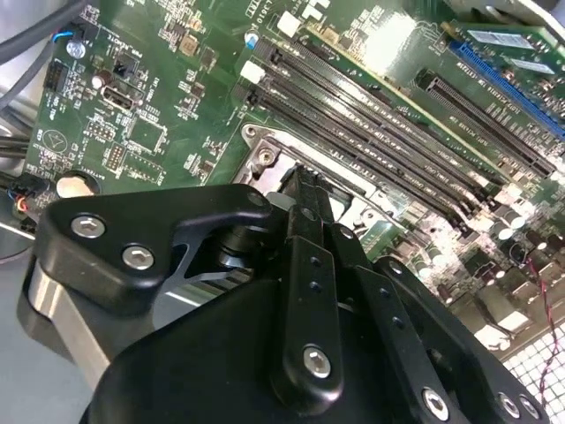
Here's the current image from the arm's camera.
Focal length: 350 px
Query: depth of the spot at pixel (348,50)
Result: 161 mm
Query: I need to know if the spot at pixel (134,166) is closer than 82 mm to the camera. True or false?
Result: False
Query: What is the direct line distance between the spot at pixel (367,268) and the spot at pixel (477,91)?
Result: 125 mm
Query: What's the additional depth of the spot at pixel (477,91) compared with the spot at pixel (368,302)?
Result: 85 mm
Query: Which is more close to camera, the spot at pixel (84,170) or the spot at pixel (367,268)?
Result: The spot at pixel (367,268)
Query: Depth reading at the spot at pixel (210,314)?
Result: 70 mm
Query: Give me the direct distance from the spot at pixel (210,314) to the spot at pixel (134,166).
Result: 144 mm
